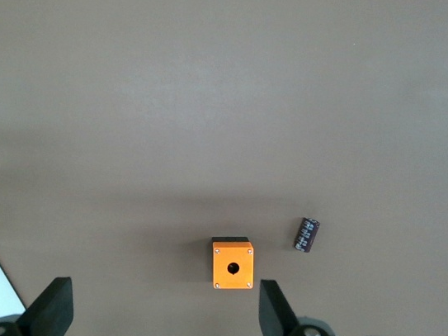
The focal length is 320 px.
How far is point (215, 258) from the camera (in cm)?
58.2
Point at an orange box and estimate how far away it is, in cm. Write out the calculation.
Position in the image: (233, 253)
Opposite edges: (213, 262), (253, 262)
Size in the image = 253 − 213 = 40 px
True size ≈ 7.4 cm
Distance = focal length × true size ÷ size in the image = 320 × 7.4 ÷ 40 = 59.2 cm
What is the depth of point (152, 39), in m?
0.59
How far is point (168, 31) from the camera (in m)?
0.59
